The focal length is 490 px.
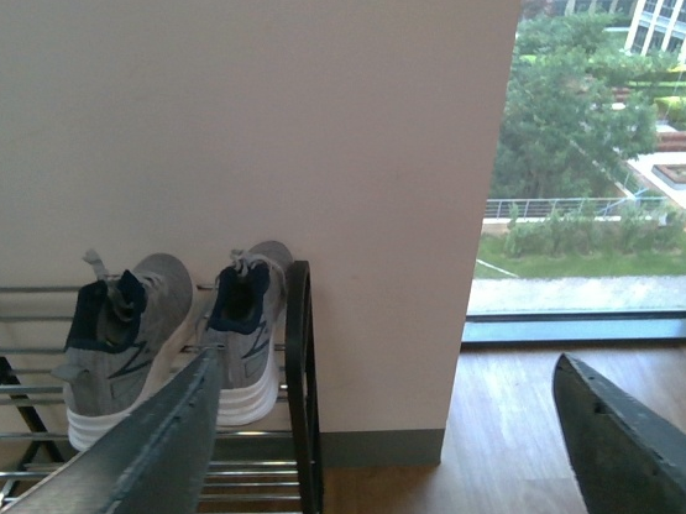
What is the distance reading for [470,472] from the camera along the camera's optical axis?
1.004m

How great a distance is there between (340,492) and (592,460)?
0.976 metres

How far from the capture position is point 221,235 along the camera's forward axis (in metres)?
0.637

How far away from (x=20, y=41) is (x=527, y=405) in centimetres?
115.4

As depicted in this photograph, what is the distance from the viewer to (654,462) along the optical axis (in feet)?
0.231

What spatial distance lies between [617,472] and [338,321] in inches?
25.44

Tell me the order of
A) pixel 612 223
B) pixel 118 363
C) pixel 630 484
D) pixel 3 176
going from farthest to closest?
1. pixel 612 223
2. pixel 3 176
3. pixel 118 363
4. pixel 630 484

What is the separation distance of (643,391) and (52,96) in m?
1.355

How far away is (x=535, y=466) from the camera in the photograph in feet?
3.347

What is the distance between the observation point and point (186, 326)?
1.946 ft

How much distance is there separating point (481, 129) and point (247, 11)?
28.8cm

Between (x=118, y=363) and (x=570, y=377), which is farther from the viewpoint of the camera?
(x=118, y=363)

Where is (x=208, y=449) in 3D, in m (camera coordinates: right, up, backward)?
(-0.025, -0.036, -0.092)

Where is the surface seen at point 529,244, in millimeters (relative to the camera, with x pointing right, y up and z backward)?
(457, 32, -1198)

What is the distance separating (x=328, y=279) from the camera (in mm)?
680

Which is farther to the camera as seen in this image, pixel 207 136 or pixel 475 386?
pixel 475 386

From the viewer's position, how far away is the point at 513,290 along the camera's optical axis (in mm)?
1289

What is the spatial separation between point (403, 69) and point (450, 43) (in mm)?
55

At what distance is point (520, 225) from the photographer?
3.828ft

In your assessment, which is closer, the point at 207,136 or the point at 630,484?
the point at 630,484

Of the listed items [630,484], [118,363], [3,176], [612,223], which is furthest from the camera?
[612,223]

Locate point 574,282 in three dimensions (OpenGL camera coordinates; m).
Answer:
(0.604, -0.066, -1.276)

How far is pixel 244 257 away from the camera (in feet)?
1.759
